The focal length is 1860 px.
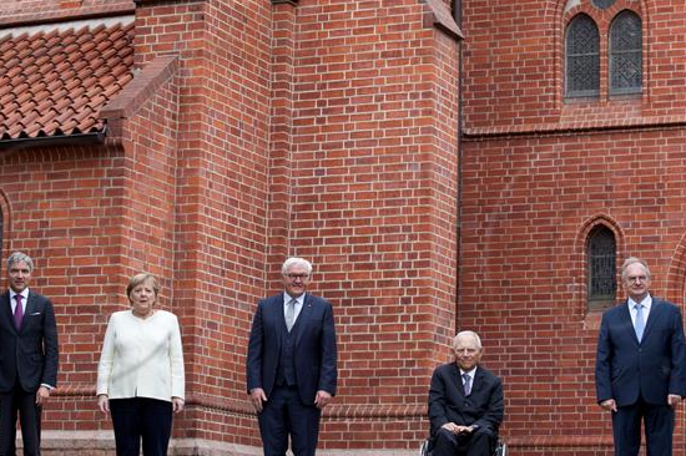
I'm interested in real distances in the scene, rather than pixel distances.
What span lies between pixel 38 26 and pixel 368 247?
4.81 m

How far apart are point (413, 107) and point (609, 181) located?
310 cm

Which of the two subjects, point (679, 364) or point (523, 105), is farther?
point (523, 105)

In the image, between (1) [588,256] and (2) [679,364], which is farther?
(1) [588,256]

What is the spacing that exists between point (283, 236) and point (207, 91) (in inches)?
82.8

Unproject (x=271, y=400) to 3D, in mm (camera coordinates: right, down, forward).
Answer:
(-594, 1430, 15441)

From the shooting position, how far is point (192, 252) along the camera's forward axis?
19.4m

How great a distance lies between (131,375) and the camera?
14.8m

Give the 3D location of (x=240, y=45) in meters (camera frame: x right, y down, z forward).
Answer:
(-1.13, -2.01, 20.48)

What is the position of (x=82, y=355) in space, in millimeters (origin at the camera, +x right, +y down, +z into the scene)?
(-2603, 1279, 18656)

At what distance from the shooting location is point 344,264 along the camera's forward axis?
20.7m

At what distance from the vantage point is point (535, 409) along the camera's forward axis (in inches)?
882

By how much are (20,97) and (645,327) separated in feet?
26.3

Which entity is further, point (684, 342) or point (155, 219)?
point (155, 219)

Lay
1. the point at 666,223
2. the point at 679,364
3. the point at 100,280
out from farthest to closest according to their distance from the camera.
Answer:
the point at 666,223, the point at 100,280, the point at 679,364

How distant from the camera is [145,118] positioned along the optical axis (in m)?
19.1

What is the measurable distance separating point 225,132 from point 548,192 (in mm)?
4608

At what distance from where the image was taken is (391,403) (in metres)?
20.2

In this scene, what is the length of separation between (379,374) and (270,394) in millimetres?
4997

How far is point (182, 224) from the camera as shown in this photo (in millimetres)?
19461

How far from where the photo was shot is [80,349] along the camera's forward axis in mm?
18671

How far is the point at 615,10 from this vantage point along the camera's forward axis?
75.3ft

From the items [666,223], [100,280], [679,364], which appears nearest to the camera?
[679,364]
